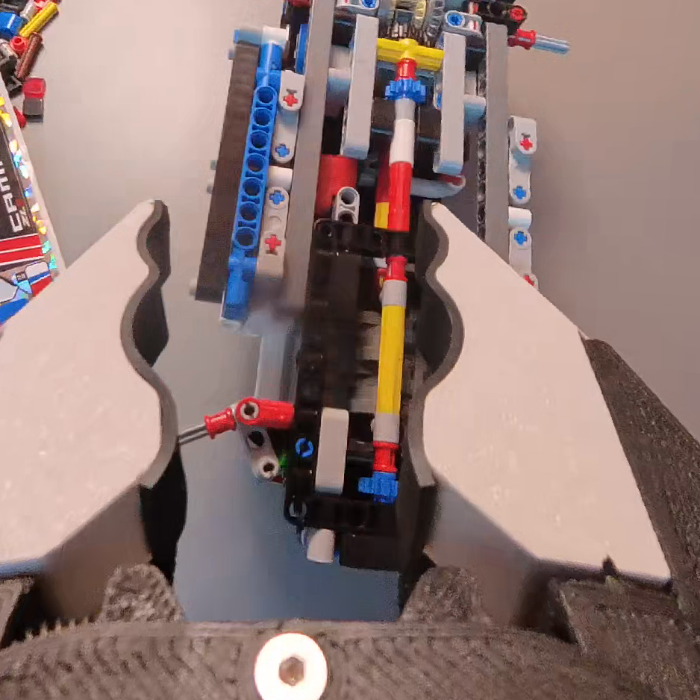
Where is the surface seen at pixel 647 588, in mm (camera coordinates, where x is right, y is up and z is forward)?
(29, -23, 68)

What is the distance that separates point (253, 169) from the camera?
6.70 inches

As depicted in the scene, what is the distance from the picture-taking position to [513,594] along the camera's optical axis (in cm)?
7.2

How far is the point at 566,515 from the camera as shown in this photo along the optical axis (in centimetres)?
7.3

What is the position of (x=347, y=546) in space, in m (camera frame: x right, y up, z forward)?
(-0.002, -0.048, 0.166)

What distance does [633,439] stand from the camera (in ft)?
0.271

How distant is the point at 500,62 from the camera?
0.654 feet

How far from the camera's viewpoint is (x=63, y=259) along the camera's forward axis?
0.732ft

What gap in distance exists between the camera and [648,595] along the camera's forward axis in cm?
6.8

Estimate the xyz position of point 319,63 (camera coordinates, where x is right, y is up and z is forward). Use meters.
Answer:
(-0.010, 0.092, 0.178)

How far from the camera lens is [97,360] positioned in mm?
85

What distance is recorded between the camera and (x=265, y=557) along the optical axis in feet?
0.714
